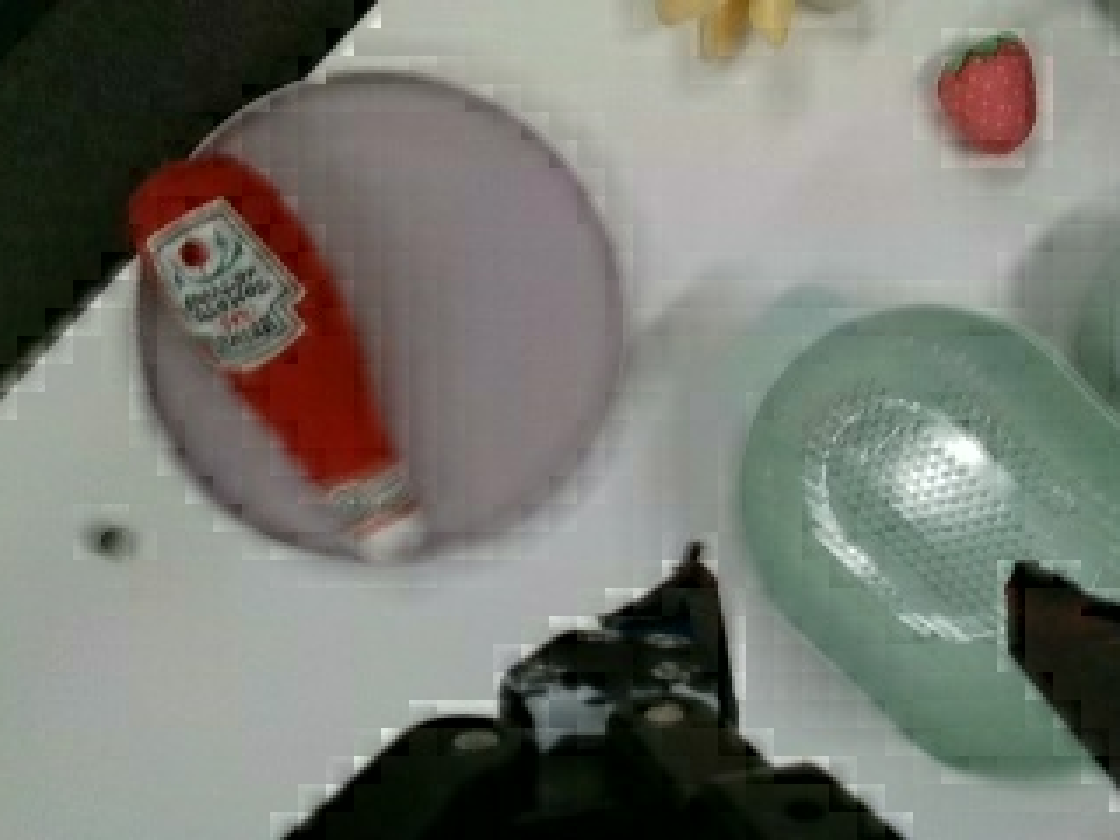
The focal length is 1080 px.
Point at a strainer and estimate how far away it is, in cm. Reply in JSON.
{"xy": [974, 526], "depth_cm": 57.0}
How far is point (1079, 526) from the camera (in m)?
0.562
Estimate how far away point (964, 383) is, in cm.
55.7
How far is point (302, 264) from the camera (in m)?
0.515
